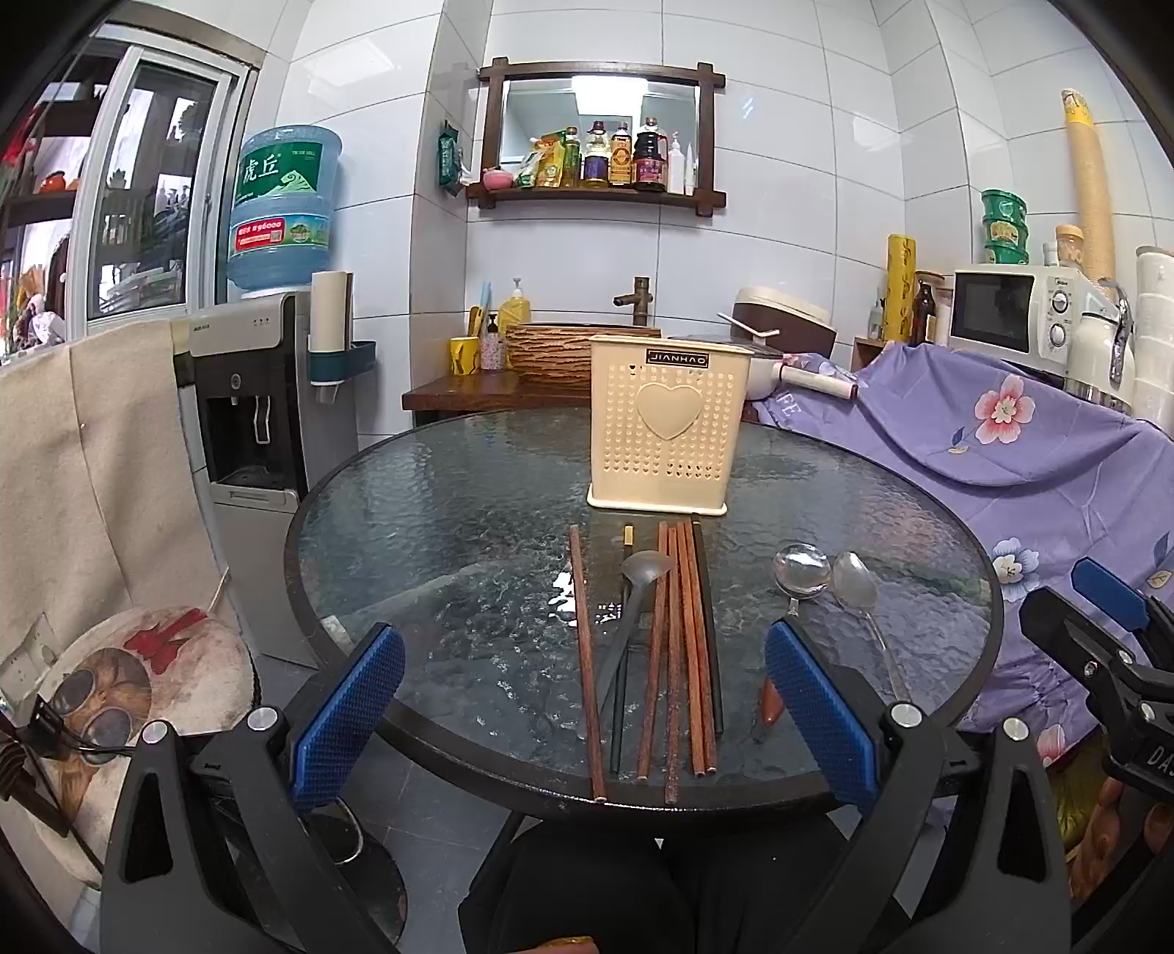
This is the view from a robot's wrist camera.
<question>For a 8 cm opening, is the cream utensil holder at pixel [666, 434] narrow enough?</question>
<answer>no</answer>
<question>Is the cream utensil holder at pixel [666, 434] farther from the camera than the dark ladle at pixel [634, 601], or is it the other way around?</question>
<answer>the cream utensil holder</answer>
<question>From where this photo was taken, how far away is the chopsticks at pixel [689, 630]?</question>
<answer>25.4 cm</answer>
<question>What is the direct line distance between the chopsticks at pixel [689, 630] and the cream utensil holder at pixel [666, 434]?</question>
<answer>19.2 cm</answer>
